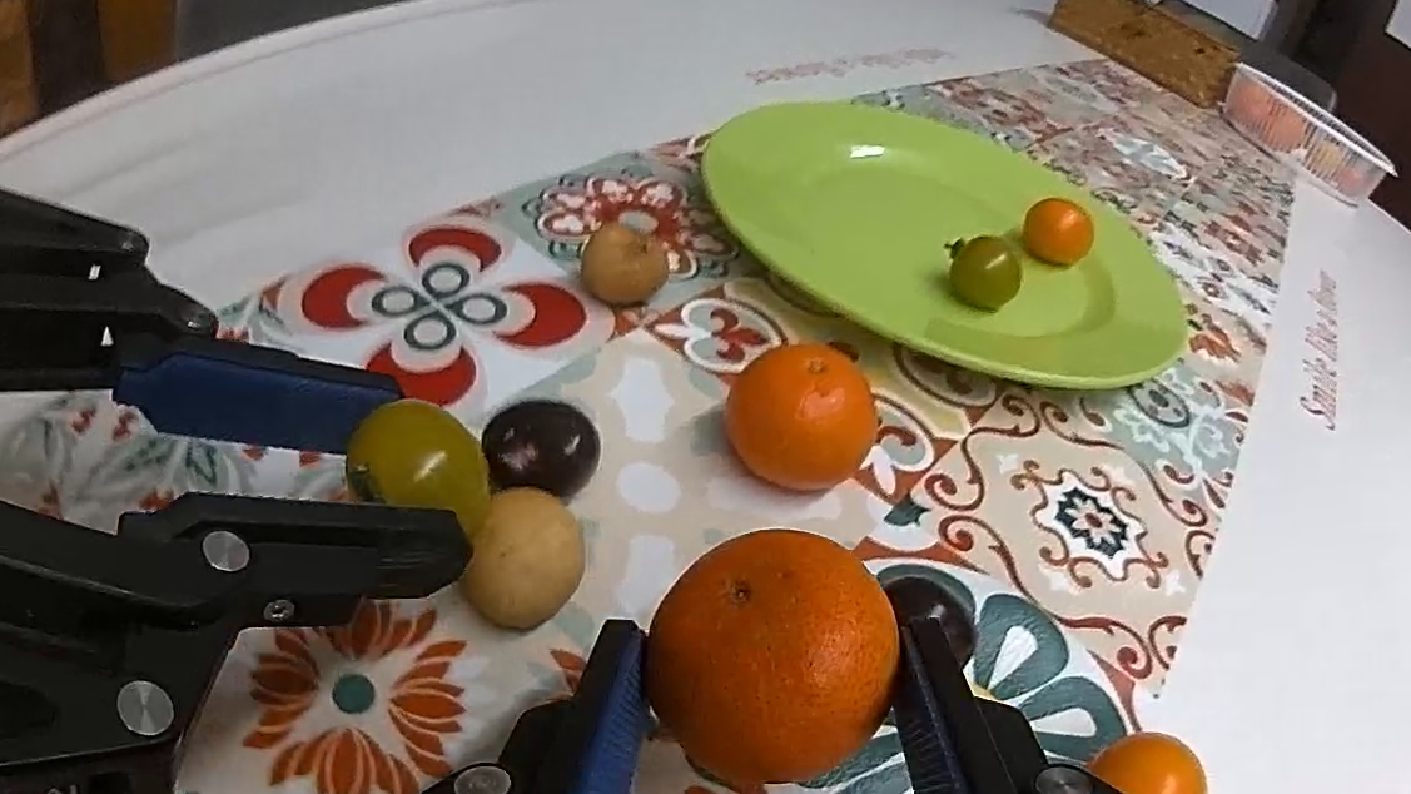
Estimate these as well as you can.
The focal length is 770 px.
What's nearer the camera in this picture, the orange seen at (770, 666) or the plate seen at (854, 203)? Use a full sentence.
Between the orange seen at (770, 666) and the plate seen at (854, 203), the one closer to the camera is the orange.
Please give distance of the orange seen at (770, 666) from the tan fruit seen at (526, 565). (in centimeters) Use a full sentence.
The segment joining the orange seen at (770, 666) and the tan fruit seen at (526, 565) has a length of 7.0 centimeters.
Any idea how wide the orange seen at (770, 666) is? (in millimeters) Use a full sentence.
From the image, the width of the orange seen at (770, 666) is estimated at 37 millimeters.
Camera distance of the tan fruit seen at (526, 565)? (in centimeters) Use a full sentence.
Along the camera's viewing axis, the tan fruit seen at (526, 565) is 15.0 centimeters out.
